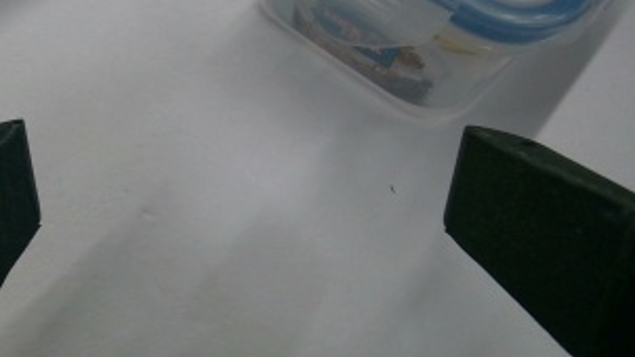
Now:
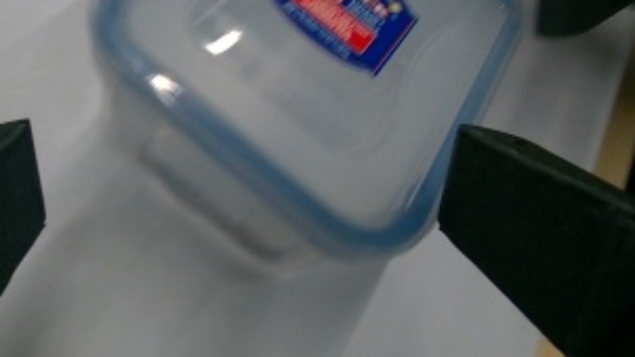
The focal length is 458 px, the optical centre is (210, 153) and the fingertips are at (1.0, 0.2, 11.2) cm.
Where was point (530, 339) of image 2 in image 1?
out of view
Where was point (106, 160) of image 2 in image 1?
[261, 33]
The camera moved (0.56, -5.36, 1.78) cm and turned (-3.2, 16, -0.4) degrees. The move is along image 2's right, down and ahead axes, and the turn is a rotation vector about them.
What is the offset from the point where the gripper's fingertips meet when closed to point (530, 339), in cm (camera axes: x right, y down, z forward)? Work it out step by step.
Match in image 1: out of view, so can't triangulate
Estimated depth ≈ 15.0 cm
Right of the camera ≈ 10.6 cm
Down from the camera ≈ 6.2 cm
From the fingertips = (right, down, depth) - fingertips = (10.6, 6.2, 15.0) - (1.0, 0.2, 11.2) = (9.6, 6.0, 3.8) cm
Would the fingertips close on that exact spot? no
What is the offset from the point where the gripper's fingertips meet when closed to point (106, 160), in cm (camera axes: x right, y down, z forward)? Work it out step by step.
Match in image 1: (261, 33)
Lens distortion: small
Corrected for the turn = (261, 33) rotated by (3.2, -16, 0.4) degrees = (133, 4)
Disparity in y = 4 - 160 = -156 px
Pixels from centre = 4 - 153 = -149 px
Depth = (focal length × move down - pixels from centre × move ahead) / disparity = (458 × (-5.36) - (-149) × 1.78) / (-156) = (-2454.88 - (-265.22)) / (-156) = -2189.66 / (-156) = 14.0 cm
Right of the camera = (x - centre x) × depth / focal length = (106 - 210) × 14.0 / 458 = -3.2 cm
Down from the camera = (y - centre y) × depth / focal length = (160 - 153) × 14.0 / 458 = 0.2 cm
From the fingertips = (right, down, depth) - fingertips = (-3.2, 0.2, 14.0) - (1.0, 0.2, 11.2) = (-4.2, 0.0, 2.8) cm
Would the fingertips close on that exact spot? no
